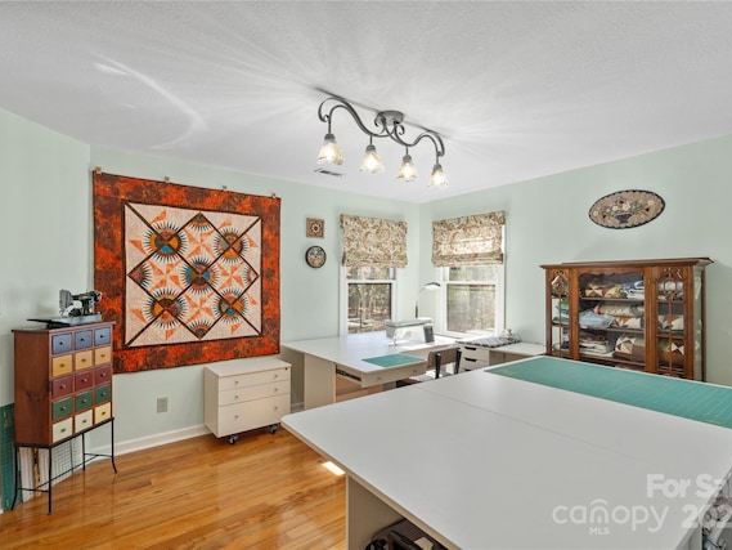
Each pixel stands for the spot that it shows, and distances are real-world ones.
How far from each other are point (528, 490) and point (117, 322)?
3.03m

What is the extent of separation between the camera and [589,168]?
129 inches

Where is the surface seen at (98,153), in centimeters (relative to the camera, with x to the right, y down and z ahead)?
(-200, -90, 289)

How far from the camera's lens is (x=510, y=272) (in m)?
3.87

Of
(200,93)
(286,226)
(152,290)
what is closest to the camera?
(200,93)

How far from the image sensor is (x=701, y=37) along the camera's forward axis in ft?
5.09

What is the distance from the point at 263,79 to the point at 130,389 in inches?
100

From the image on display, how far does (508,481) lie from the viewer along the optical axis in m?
1.06

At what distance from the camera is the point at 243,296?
3503 millimetres

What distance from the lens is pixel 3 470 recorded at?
2.28m

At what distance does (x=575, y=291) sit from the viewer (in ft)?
9.95

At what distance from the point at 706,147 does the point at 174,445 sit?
4.56 meters

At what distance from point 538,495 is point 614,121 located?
2.32 metres

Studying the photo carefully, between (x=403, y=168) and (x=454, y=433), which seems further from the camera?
(x=403, y=168)

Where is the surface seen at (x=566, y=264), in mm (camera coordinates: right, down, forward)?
(1614, -83, 3094)

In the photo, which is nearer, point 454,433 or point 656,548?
point 656,548

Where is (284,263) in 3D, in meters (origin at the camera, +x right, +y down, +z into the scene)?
(-0.79, -0.11, 3.77)

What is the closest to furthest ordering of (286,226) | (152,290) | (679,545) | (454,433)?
(679,545) < (454,433) < (152,290) < (286,226)

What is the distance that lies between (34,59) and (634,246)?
3892 millimetres

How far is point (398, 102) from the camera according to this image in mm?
2120

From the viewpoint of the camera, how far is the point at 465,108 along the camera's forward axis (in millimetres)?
2202

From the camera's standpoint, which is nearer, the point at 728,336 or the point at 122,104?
the point at 122,104

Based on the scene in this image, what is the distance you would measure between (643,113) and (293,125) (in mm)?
2107
